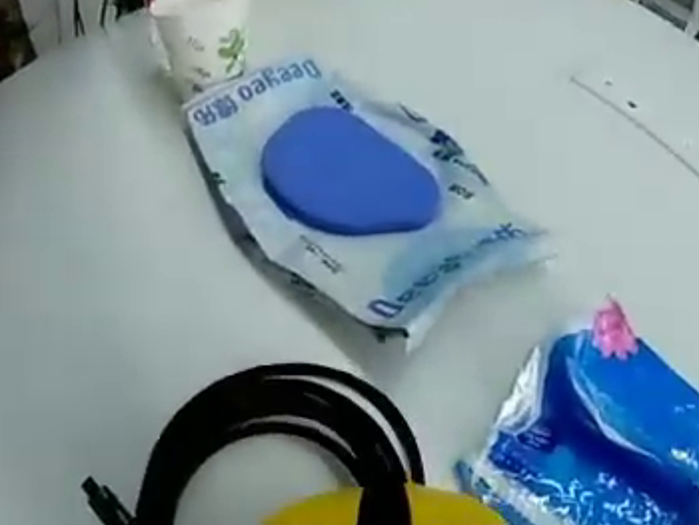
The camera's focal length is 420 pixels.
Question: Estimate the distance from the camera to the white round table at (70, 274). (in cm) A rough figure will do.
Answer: 19 centimeters

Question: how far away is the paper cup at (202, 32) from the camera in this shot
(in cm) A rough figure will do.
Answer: 22 centimeters

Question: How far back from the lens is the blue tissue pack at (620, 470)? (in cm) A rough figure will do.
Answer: 12 centimeters

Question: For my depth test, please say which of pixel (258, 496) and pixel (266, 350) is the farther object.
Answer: Pixel (266, 350)

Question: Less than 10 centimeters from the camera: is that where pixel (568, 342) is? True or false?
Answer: False

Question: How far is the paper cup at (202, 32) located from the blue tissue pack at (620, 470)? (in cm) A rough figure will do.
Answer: 31 centimeters

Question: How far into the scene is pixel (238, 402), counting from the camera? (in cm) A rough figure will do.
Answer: 14 centimeters

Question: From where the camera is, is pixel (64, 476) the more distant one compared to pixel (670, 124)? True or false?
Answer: False

